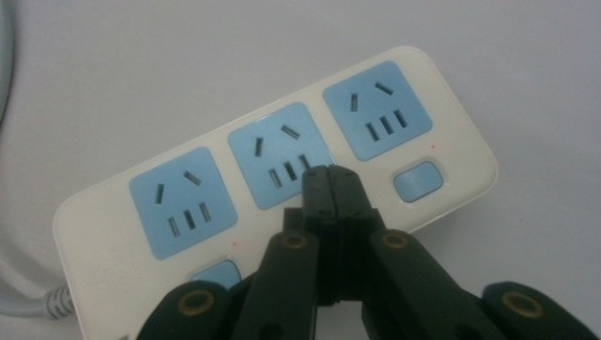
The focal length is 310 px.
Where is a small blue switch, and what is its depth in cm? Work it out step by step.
Pixel: (418, 182)
Edge pixels: (397, 192), (438, 172)
Size in the image = √((438 - 397)² + (192 - 172)²) = 46 px
Physical size ≈ 1.8 cm
Depth = focal length × physical size / size in the image = 310 × 1.8 / 46 = 12.1 cm
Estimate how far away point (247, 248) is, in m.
0.11
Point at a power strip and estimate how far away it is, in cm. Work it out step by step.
Pixel: (173, 223)
Edge pixels: (71, 288), (464, 111)
Size in the image = √((464 - 71)² + (288 - 111)²) = 431 px
Physical size ≈ 16.3 cm
Depth = focal length × physical size / size in the image = 310 × 16.3 / 431 = 11.7 cm
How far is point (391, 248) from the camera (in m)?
0.07
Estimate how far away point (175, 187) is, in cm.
11.8
